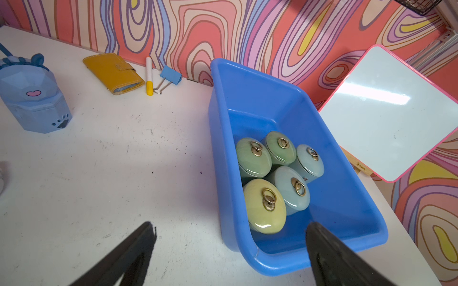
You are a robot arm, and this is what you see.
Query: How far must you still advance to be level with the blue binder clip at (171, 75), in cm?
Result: 41.2 cm
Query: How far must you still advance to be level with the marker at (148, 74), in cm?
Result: 37.9 cm
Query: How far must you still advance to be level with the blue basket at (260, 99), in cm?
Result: 41.7 cm
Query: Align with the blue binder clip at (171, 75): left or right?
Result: left
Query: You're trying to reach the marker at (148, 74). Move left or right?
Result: left
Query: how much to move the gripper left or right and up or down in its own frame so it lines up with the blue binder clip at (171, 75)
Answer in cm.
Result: left 16.3 cm, then up 3.8 cm
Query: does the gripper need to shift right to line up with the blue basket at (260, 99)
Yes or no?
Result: yes
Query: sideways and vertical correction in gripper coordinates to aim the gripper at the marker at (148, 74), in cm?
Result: left 21.0 cm, then up 4.5 cm
